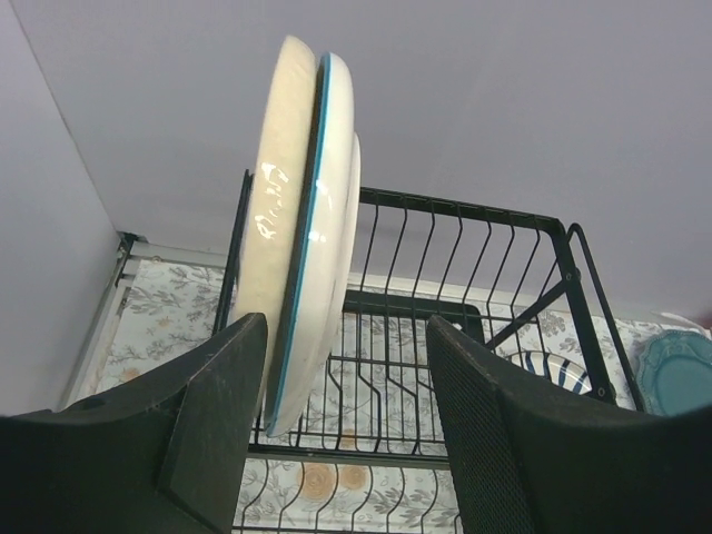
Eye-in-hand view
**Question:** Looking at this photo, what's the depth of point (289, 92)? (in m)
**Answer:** 0.155

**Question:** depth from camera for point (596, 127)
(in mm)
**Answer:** 404

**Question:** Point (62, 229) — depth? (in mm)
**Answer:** 443

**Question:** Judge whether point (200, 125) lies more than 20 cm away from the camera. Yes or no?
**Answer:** Yes.

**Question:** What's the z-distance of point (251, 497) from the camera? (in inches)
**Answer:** 17.0

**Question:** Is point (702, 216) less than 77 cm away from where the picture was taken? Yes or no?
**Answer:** Yes.

